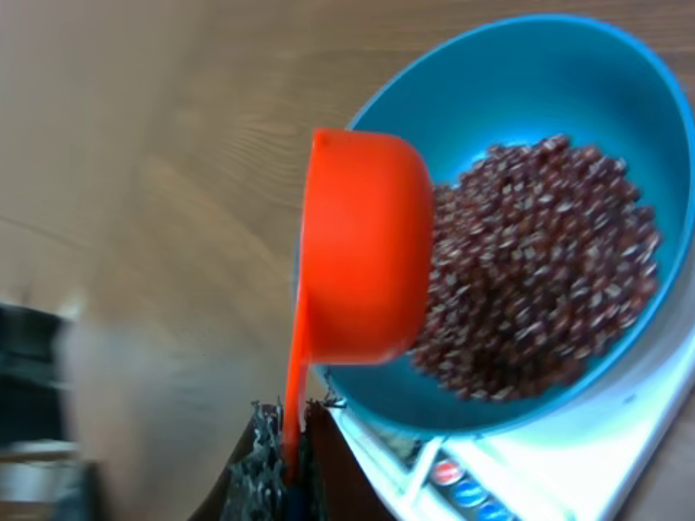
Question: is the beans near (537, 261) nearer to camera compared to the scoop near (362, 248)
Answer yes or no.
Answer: no

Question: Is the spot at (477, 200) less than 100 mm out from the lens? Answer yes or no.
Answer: no

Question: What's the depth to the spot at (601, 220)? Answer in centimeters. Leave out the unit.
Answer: 19.9

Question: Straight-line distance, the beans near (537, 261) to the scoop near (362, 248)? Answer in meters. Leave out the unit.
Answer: 0.134

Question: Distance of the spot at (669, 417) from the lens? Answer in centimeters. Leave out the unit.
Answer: 19.5

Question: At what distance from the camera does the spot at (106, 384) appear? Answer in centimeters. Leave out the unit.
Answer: 64.4

